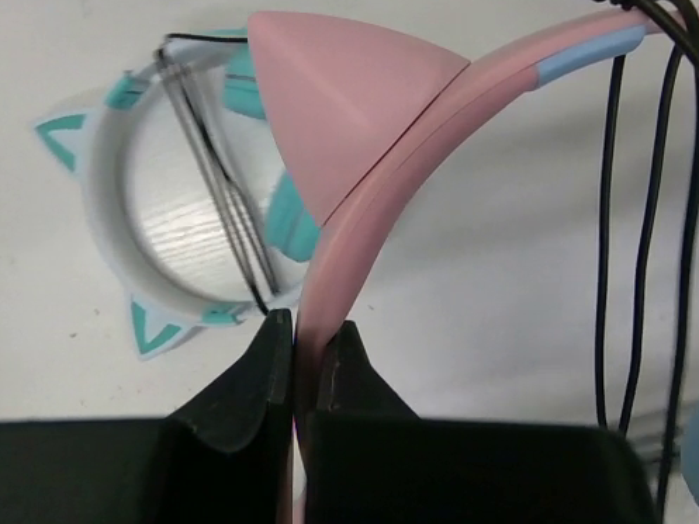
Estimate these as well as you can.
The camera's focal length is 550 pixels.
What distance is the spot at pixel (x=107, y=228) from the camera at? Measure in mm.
357 millimeters.
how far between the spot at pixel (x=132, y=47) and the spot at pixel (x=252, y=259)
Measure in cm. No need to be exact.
16 centimeters.
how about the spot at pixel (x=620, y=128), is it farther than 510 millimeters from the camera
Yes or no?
No.
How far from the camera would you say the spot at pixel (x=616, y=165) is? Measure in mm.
351 millimeters.
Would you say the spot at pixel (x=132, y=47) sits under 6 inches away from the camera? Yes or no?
No.
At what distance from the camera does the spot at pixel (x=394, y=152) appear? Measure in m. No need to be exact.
0.11 meters.
